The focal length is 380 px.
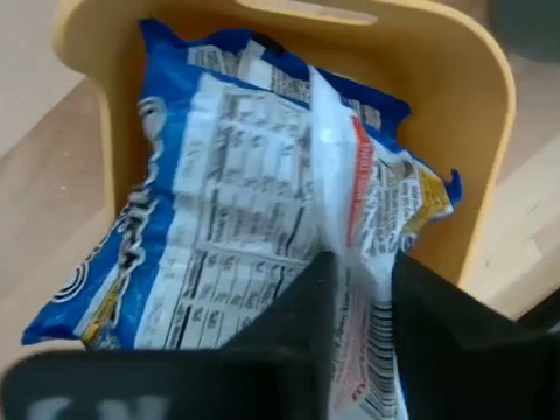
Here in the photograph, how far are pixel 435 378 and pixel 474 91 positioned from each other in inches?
4.98

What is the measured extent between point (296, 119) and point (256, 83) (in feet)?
0.071

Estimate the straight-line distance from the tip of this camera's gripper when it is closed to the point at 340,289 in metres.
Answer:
0.009

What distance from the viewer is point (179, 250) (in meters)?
0.116

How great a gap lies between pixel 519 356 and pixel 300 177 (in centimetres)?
8.0

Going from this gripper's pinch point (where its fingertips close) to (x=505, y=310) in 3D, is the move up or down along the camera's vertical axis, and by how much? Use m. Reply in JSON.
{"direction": "down", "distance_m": 0.056}

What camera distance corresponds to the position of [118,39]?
0.435ft

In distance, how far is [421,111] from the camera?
182 mm

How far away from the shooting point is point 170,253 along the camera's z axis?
11.6 centimetres

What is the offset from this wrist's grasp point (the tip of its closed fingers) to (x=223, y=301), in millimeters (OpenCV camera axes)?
(-37, 9, 8)

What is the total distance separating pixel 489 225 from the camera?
0.237 m

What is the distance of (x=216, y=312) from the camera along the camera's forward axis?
0.116m

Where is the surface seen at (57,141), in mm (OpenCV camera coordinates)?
(-116, -36, 209)

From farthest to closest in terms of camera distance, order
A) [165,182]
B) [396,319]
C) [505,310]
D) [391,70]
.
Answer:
[505,310]
[391,70]
[165,182]
[396,319]

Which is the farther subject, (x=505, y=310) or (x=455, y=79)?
(x=505, y=310)

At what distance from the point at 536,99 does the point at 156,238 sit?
0.226 metres

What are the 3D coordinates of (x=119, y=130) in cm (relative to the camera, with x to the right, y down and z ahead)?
(-6.2, -3.1, 15.2)

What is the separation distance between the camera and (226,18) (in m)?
0.141

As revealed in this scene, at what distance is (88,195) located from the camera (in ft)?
0.715

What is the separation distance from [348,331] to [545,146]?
8.15 inches

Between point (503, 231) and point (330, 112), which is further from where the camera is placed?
point (503, 231)

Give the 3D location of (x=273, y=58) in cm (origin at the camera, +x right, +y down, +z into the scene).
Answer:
(-0.2, -5.3, 13.3)

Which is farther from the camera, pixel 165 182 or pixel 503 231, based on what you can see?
pixel 503 231

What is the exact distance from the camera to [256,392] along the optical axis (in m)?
0.036

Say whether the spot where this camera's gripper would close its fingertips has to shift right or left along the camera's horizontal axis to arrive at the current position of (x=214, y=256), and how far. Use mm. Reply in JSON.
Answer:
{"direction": "left", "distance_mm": 40}

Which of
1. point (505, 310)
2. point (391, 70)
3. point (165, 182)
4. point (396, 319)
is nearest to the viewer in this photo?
point (396, 319)

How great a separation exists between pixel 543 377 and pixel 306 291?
0.048m
